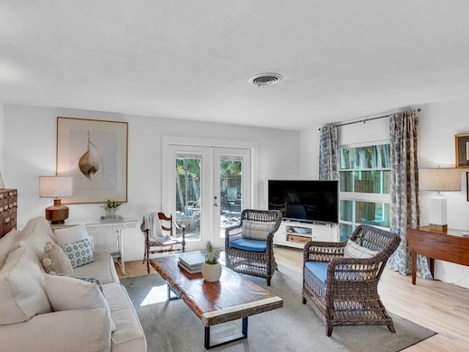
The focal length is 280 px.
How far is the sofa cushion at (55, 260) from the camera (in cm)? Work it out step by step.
Edges: (51, 241), (51, 273)
Actual size ≈ 24.1 cm
Size in the image = 273 - 241 = 32 px
Depth = focal length * actual size / size in the image = 280 * 24.1 / 32 = 210.9 cm
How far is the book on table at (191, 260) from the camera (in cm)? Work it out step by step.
Edges: (178, 260), (205, 260)
Actual size ≈ 26.9 cm
Size in the image = 205 - 178 = 27 px
Depth = focal length * actual size / size in the image = 280 * 26.9 / 27 = 279.0 cm
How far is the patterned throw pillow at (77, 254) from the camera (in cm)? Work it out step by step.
Edges: (61, 248), (92, 239)
Actual size ≈ 32.0 cm
Size in the image = sqrt((92 - 61)^2 + (248 - 239)^2) = 32 px
Depth = focal length * actual size / size in the image = 280 * 32.0 / 32 = 280.0 cm
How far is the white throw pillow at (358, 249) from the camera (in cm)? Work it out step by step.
Edges: (346, 242), (376, 254)
Actual size ≈ 30.9 cm
Size in the image = sqrt((376 - 346)^2 + (254 - 242)^2) = 32 px
Depth = focal length * actual size / size in the image = 280 * 30.9 / 32 = 270.4 cm
